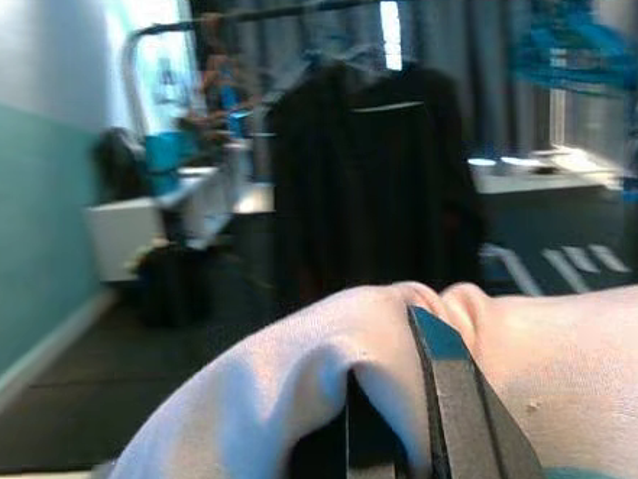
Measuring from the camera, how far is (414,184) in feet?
3.27

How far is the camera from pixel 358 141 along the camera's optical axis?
0.95 meters

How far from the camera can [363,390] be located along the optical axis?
0.08 metres

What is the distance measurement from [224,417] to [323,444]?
0.01m

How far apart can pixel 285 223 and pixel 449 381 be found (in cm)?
88.3

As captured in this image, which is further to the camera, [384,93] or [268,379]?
[384,93]

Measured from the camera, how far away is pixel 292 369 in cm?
8.1

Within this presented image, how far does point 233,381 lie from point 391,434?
24 mm

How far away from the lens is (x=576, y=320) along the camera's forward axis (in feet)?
0.35

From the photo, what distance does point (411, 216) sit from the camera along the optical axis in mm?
1003

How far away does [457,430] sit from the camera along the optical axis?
74 millimetres

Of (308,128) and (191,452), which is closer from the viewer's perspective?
(191,452)

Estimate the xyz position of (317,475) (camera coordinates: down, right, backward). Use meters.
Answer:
(0.030, 0.000, -0.073)

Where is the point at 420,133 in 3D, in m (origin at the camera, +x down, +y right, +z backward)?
(-0.176, 0.171, -0.977)

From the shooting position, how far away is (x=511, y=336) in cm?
10.6

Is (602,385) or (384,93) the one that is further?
(384,93)

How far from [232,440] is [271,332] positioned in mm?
17

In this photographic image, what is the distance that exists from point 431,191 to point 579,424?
92.3cm

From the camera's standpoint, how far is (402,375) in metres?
0.08

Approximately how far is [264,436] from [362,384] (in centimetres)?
1.5

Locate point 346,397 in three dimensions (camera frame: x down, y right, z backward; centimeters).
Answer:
(2.2, 0.4, -7.9)
